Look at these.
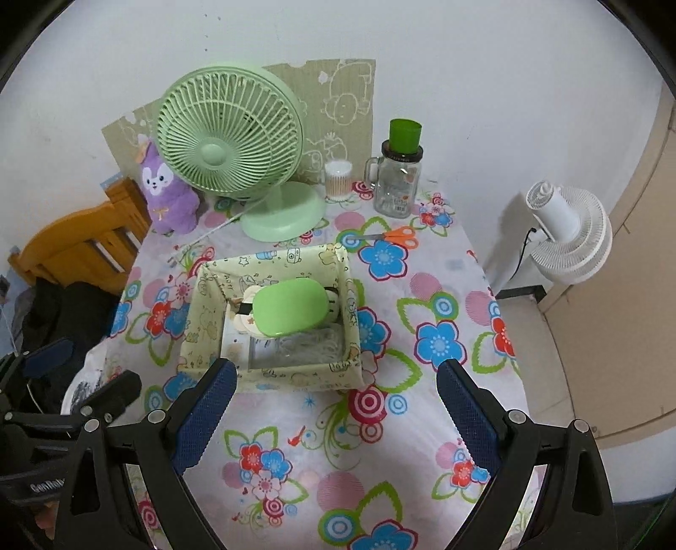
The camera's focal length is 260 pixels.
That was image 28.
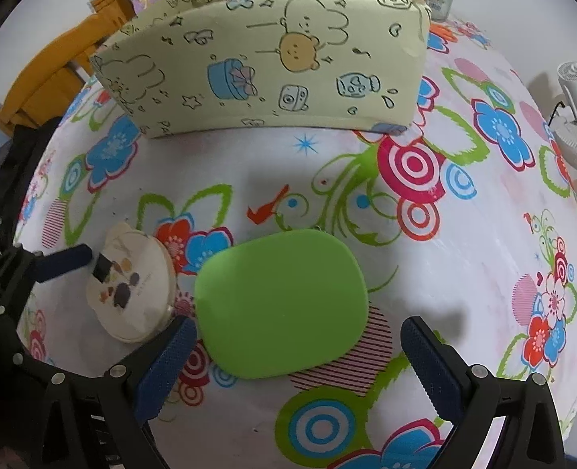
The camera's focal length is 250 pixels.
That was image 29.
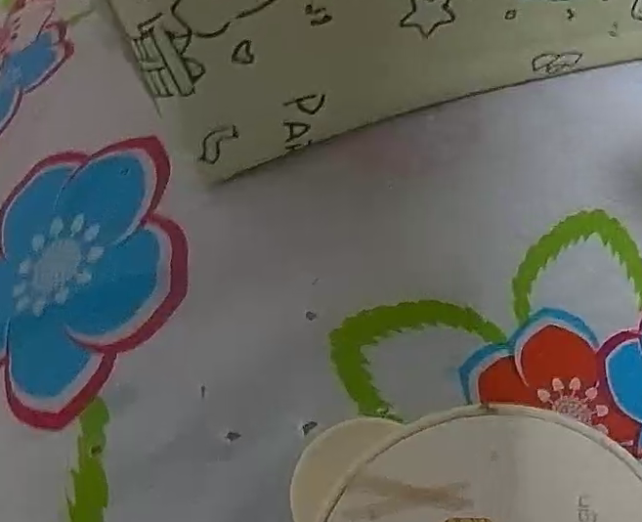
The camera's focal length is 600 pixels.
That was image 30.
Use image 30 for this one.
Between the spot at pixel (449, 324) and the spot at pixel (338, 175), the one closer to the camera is the spot at pixel (449, 324).
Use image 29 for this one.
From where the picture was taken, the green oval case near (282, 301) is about 0.121 m away.
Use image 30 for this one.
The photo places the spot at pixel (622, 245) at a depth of 0.128 m.
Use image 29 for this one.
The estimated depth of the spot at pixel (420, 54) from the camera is 0.083 m.
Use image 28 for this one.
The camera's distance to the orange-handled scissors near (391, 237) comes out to 0.454 m.
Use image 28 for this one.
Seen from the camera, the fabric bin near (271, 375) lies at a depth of 0.232 m.
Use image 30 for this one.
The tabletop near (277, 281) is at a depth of 0.141 m.
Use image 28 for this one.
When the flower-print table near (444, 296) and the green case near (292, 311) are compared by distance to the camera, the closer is the green case.
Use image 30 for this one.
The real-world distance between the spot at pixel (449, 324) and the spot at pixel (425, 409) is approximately 0.020 m.
